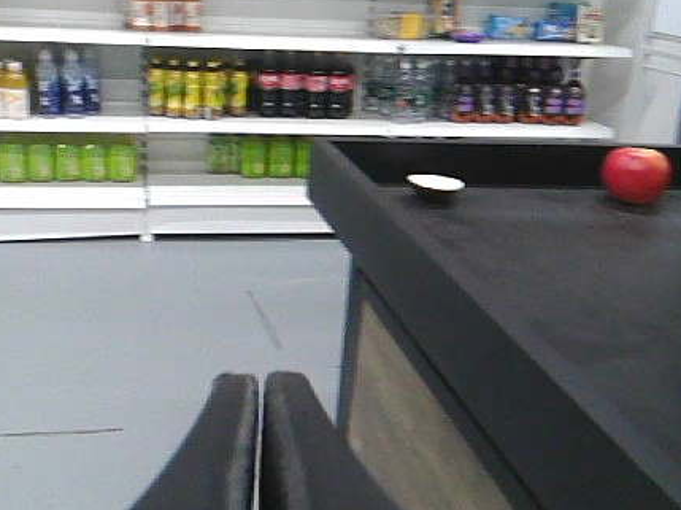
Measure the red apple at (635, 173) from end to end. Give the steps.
True size ≈ 8.7 cm
Opposite edges: (635, 148), (635, 204)
Apparent size = 204 − 148 = 56 px
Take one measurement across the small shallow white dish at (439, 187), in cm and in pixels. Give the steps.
True size ≈ 6.0 cm
Opposite edges: (411, 187), (464, 187)
Apparent size = 464 − 411 = 53 px
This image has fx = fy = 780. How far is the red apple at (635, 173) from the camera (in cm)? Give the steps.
Depth = focal length × true size ÷ apparent size = 780 × 8.7 ÷ 56 = 121.2 cm
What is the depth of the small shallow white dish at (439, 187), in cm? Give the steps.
Depth = focal length × true size ÷ apparent size = 780 × 6.0 ÷ 53 = 88.3 cm
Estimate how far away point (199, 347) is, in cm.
218.1
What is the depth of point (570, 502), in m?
0.555
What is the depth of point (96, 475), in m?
1.667
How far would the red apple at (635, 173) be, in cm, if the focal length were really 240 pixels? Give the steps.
Depth = focal length × true size ÷ apparent size = 240 × 8.7 ÷ 56 = 37.3 cm
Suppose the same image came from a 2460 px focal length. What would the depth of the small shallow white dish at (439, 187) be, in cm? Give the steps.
Depth = focal length × true size ÷ apparent size = 2460 × 6.0 ÷ 53 = 278.5 cm
